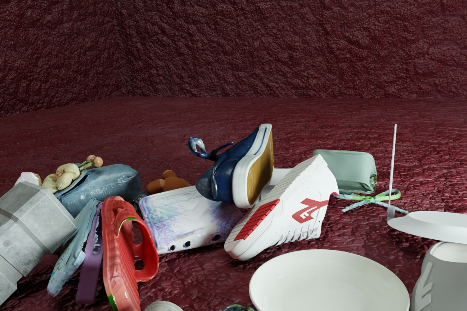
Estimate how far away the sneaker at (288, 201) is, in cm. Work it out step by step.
Opposite edges: (327, 164), (234, 259)
True size across the view ≈ 21.4 cm
Size in pixels = √((327 − 234)² + (259 − 164)²) = 133 px
Focal length ≈ 400 px
Distance from the camera = focal length × true size ÷ size in pixels = 400 × 21.4 ÷ 133 = 64.4 cm
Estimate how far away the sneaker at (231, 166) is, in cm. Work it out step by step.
Opposite edges: (188, 147), (273, 147)
True size across the view ≈ 15.9 cm
Size in pixels = 273 − 188 = 85 px
Distance from the camera = focal length × true size ÷ size in pixels = 400 × 15.9 ÷ 85 = 74.8 cm
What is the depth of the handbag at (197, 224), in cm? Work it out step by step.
Opposite edges: (149, 229), (240, 209)
True size across the view ≈ 15.8 cm
Size in pixels = √((240 − 149)² + (229 − 209)²) = 93 px
Distance from the camera = focal length × true size ÷ size in pixels = 400 × 15.8 ÷ 93 = 68.0 cm
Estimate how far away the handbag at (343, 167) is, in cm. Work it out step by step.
Opposite edges: (312, 154), (373, 158)
True size across the view ≈ 12.4 cm
Size in pixels = √((373 − 312)² + (158 − 154)²) = 61 px
Distance from the camera = focal length × true size ÷ size in pixels = 400 × 12.4 ÷ 61 = 81.3 cm
